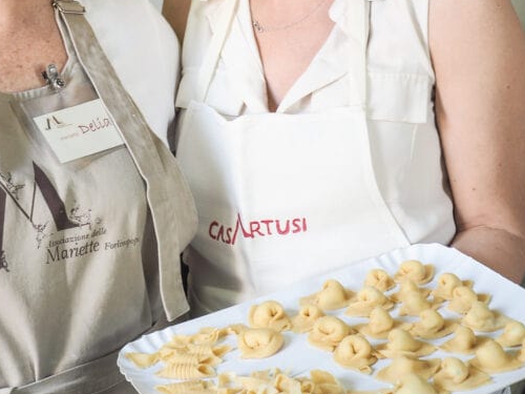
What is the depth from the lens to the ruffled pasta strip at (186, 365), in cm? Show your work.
Edges: (161, 369), (215, 369)
Real size across the view ≈ 6.2 cm
Size in the image = 215 − 161 = 54 px
Focal length ≈ 1100 px
Distance = focal length × real size ÷ size in the image = 1100 × 6.2 ÷ 54 = 126.3 cm
